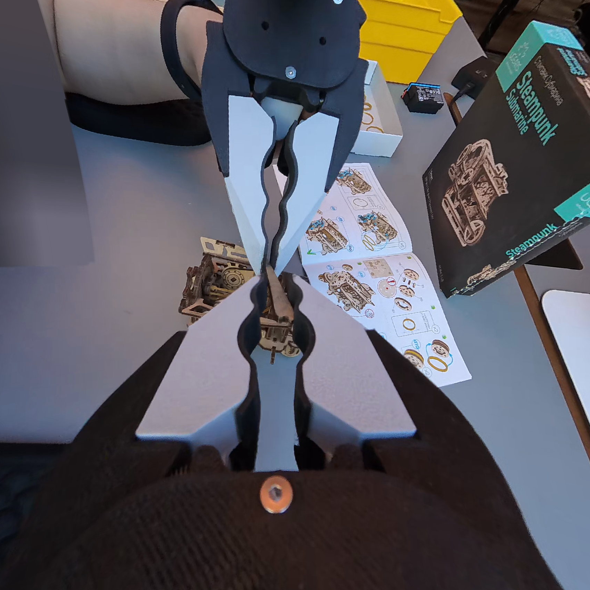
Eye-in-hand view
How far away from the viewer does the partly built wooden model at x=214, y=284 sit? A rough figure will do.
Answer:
221 millimeters
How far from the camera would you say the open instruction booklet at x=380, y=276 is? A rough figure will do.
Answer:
317 millimeters
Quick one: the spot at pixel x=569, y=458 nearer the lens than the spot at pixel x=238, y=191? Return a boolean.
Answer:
false
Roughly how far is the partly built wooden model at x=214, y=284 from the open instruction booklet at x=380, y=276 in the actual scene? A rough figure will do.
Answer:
186 millimeters
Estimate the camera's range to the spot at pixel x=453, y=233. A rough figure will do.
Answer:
325 millimeters
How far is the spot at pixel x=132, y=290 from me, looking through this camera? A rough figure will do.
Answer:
255 millimeters
